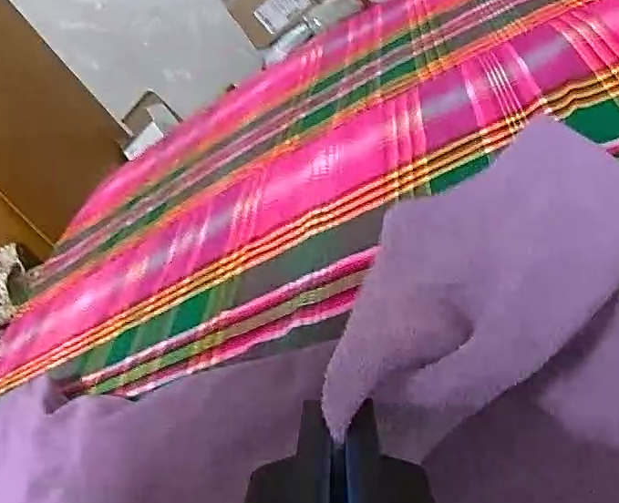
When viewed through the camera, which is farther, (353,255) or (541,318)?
(353,255)

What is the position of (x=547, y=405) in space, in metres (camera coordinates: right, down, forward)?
(0.077, 0.050, 0.165)

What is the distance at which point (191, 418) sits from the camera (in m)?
0.272

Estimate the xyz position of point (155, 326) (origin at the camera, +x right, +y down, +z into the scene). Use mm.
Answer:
(-113, 54, 396)

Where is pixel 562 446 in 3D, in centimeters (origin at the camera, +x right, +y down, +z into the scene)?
(7.8, 6.0, 15.2)

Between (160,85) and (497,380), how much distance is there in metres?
1.578

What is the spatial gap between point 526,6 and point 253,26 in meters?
1.012

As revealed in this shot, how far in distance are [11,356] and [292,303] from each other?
17.58 inches

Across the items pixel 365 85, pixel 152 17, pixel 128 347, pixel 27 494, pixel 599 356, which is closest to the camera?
pixel 599 356

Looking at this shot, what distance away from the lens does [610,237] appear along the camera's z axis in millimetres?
171

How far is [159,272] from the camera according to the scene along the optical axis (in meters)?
0.462

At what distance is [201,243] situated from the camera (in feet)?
1.466

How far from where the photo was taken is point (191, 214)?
0.503 m

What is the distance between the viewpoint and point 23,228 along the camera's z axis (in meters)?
1.198

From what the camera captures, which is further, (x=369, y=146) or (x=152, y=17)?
(x=152, y=17)

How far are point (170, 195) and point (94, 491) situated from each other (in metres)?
0.368

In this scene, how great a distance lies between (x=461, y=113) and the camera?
1.122 feet

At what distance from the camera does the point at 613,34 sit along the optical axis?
0.295m

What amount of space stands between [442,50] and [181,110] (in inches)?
51.12

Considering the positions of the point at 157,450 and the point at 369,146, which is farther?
the point at 369,146

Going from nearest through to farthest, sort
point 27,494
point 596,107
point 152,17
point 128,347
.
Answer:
point 596,107 < point 27,494 < point 128,347 < point 152,17

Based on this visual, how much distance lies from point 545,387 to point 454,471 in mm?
41

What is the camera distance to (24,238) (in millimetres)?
1215
